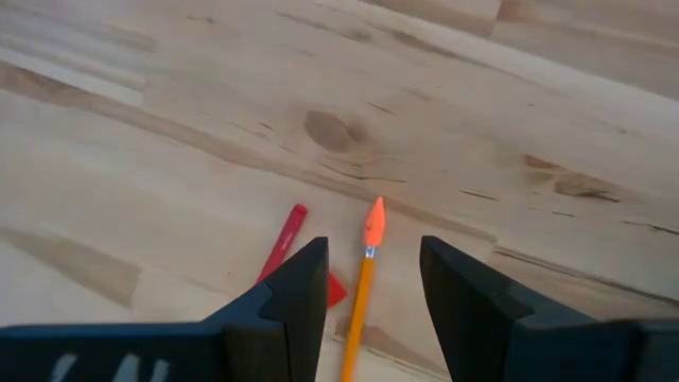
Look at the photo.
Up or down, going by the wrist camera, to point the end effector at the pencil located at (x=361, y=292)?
Should be down.
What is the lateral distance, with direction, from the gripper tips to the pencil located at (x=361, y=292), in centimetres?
Roughly 0.2 cm left for the pencil located at (x=361, y=292).
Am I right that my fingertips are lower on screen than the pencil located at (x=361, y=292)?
No.
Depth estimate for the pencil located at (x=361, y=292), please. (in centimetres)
Roughly 19.0 cm.
